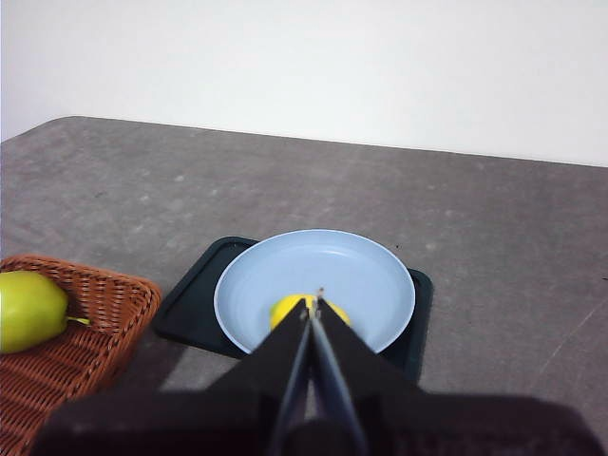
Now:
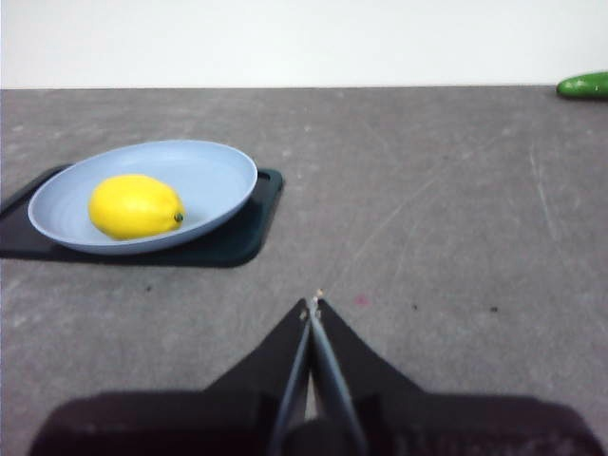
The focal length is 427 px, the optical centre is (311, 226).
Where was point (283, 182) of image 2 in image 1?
[432, 290]
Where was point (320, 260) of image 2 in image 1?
hidden
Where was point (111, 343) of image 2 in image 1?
out of view
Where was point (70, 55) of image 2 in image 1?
[222, 102]
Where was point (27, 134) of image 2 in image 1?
[188, 187]
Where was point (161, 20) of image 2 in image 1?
[309, 79]
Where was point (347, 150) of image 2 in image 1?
[495, 251]
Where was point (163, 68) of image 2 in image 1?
[304, 121]
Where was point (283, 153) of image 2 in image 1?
[427, 246]
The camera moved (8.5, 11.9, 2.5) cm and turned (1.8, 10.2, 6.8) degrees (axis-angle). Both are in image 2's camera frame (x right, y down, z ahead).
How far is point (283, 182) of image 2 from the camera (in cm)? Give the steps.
Same point in image 1: (432, 290)
Lens distortion: small
Corrected for the turn = (432, 290) rotated by (-1.8, -10.2, -6.8) degrees = (361, 291)
Disparity in y = 291 - 182 = 109 px
Pixels from centre = 291 - 226 = 65 px
Depth = (focal length · move down - pixels from centre · move ahead) / disparity = (427 · 11.9 - 65 · 2.5) / 109 = (5081.3 - 162.5) / 109 = 4918.8 / 109 = 45.1 cm
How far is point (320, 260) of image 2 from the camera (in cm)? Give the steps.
Same point in image 1: hidden, so can't triangulate
Depth by eye ≈ 34.7 cm
